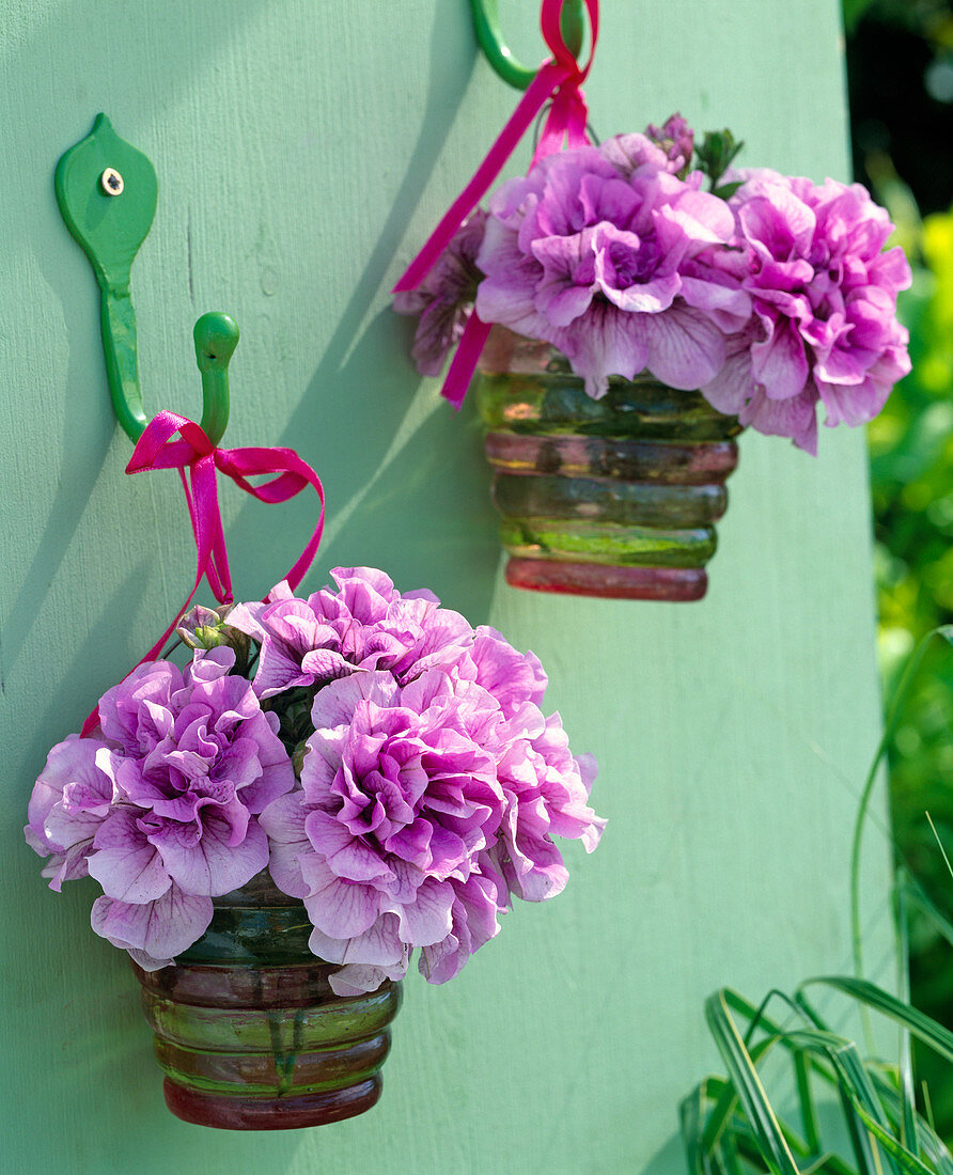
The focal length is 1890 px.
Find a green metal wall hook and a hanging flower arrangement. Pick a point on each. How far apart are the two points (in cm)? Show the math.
Green metal wall hook: pixel (113, 248), depth: about 60.0 cm
Hanging flower arrangement: pixel (312, 831), depth: about 52.4 cm
Gap across the image: about 18.9 cm
Depth gap = 60.0 - 52.4 = 7.6 cm
Total distance = sqrt(gap across the image^2 + depth gap^2) = sqrt(18.9^2 + 7.6^2) = 20.4 cm
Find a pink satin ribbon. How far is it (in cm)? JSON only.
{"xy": [204, 500], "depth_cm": 58.6}
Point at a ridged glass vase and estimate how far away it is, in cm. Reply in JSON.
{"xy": [602, 478], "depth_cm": 66.0}
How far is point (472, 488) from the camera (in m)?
0.715
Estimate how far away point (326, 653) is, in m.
0.549
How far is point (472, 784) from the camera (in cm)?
53.7
